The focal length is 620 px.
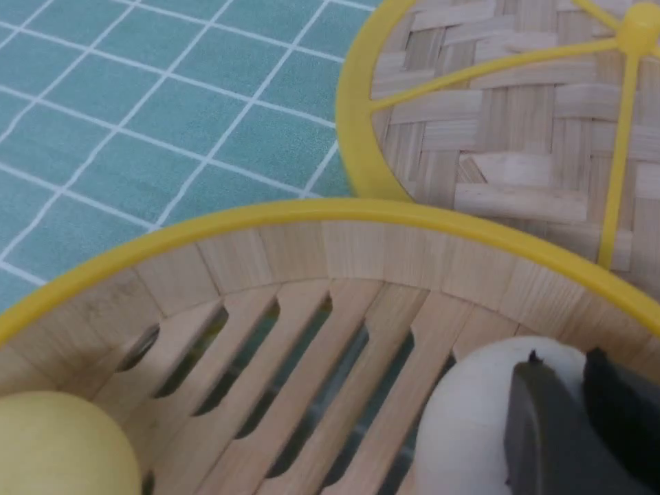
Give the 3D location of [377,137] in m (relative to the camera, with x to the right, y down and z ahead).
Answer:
(0.020, -0.046, 0.262)

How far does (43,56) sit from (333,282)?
12.08 inches

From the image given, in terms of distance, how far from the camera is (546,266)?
18.8 cm

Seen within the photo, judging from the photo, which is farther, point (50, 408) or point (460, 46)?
point (460, 46)

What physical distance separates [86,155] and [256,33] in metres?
0.12

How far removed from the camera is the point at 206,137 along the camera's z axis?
330 mm

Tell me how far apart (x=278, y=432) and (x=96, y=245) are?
15.4cm

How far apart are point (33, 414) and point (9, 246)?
0.16 metres

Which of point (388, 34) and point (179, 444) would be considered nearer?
point (179, 444)

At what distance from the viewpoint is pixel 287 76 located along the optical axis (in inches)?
13.52

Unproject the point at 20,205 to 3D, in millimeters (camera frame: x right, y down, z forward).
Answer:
(-165, -22, 333)

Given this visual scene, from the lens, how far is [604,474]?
7.7 centimetres

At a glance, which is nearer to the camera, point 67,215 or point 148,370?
point 148,370

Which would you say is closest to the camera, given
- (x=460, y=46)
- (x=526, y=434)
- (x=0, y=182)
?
(x=526, y=434)

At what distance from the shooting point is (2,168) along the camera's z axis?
35.7cm

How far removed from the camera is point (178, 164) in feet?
1.06

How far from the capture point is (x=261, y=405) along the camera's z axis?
213 mm

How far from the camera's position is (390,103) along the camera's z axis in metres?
0.27

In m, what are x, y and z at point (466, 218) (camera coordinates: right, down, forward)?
(0.044, -0.009, 0.203)

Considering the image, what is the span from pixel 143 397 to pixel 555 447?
16.3 cm

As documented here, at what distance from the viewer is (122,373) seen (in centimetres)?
21.9

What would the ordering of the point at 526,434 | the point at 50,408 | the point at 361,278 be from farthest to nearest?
the point at 361,278
the point at 50,408
the point at 526,434

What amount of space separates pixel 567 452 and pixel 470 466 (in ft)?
0.13
